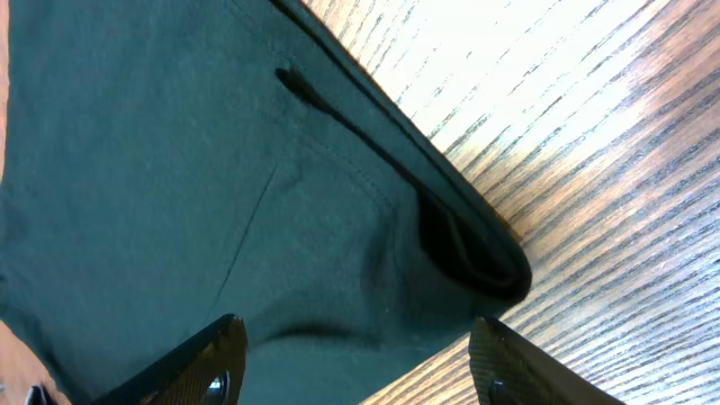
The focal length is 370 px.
Question: L/R offset to the black garment at column 228, row 185 from the tips? Measure in millimetres. No need to be exact.
Answer: left by 69

Question: how far is the black garment at column 228, row 185 in front of gripper along the direction its pointing
Measure in millimetres. No need to be exact.
Answer: 109

